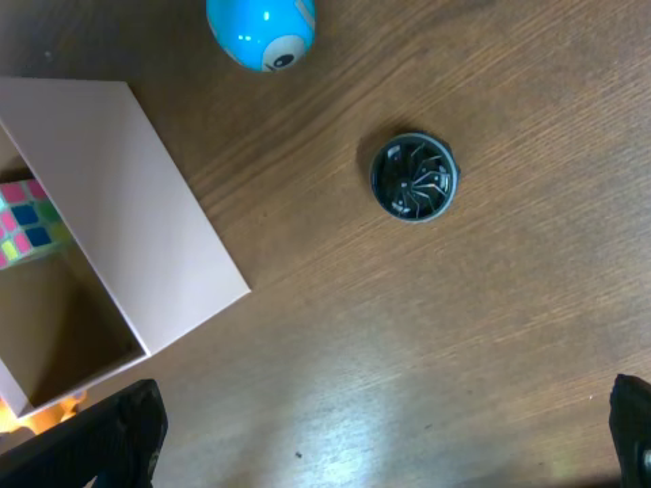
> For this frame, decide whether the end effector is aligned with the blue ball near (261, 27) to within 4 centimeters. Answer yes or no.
no
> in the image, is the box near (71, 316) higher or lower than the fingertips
higher
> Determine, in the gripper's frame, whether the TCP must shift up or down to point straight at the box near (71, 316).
down
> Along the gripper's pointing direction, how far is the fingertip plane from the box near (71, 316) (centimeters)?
roughly 26.5 centimeters
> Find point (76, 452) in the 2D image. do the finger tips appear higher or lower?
higher
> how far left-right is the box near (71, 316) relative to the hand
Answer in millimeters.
left 284 millimeters
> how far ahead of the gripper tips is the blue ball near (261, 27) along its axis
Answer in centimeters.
roughly 18.4 centimeters
